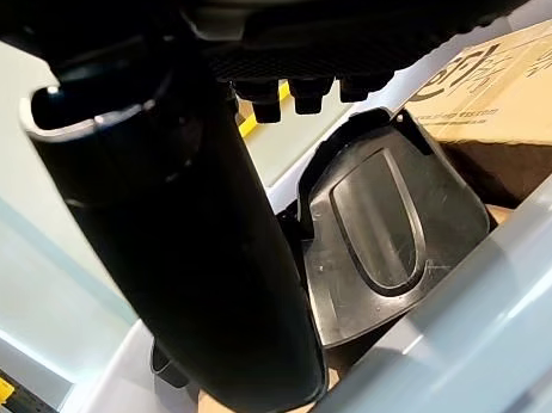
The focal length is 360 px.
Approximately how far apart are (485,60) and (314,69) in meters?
0.323

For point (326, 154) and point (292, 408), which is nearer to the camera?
point (292, 408)

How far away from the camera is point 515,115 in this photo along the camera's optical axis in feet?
0.709

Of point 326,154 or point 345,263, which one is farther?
point 326,154

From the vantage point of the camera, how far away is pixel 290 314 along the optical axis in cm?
6.9

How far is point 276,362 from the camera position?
70 mm

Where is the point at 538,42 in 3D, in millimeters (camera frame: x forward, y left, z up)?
(264, -191, 120)

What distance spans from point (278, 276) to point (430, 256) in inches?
7.49

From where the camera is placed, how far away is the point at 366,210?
310mm

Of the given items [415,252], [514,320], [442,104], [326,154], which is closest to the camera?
[514,320]

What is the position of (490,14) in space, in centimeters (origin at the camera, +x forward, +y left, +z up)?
(5.1, -3.0, 2.7)

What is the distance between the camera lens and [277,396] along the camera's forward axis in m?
0.075

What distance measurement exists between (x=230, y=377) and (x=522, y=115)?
224 mm

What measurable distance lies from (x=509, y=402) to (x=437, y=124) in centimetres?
24.4

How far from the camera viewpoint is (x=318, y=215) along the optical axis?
352mm

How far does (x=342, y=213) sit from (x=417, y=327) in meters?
0.242

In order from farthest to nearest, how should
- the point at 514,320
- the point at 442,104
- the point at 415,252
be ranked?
the point at 442,104 > the point at 415,252 > the point at 514,320

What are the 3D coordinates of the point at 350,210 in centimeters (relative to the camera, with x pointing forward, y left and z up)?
(32.4, -6.7, -0.3)

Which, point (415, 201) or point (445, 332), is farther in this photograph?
point (415, 201)

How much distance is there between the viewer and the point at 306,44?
5.6 cm

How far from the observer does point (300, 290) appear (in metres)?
0.072

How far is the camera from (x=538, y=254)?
0.079 meters
